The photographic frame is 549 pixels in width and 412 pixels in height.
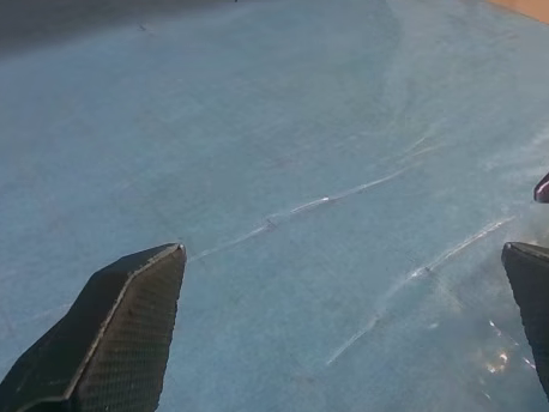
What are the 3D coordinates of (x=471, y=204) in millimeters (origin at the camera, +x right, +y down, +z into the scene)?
(103, -1, 240)

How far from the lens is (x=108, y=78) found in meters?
0.323

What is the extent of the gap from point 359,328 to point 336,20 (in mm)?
325

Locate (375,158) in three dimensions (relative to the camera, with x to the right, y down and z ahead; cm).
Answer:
(5.8, -2.7, 26.5)

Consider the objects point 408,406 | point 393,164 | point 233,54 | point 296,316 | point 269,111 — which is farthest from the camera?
point 233,54

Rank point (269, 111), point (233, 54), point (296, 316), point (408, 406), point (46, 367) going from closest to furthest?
point (46, 367) → point (408, 406) → point (296, 316) → point (269, 111) → point (233, 54)

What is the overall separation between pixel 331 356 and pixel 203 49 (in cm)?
27.2

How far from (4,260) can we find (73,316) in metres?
0.155

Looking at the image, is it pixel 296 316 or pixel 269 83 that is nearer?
pixel 296 316

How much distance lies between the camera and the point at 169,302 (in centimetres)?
9.4

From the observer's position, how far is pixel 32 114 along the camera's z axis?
0.942ft

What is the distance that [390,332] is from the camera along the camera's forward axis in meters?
0.180

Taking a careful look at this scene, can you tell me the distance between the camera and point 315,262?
20.5 centimetres

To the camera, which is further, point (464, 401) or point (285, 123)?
point (285, 123)

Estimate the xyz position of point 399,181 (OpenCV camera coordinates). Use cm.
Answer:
(6.8, -1.3, 25.0)

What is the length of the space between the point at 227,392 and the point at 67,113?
0.208 m

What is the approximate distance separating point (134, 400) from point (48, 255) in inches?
5.87

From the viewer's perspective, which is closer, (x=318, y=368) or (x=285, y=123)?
(x=318, y=368)

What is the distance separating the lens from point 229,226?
21.9 centimetres

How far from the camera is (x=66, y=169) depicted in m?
0.247

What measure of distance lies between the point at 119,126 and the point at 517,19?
0.394 meters

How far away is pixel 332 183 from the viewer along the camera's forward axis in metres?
0.246

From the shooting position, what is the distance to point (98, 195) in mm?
233
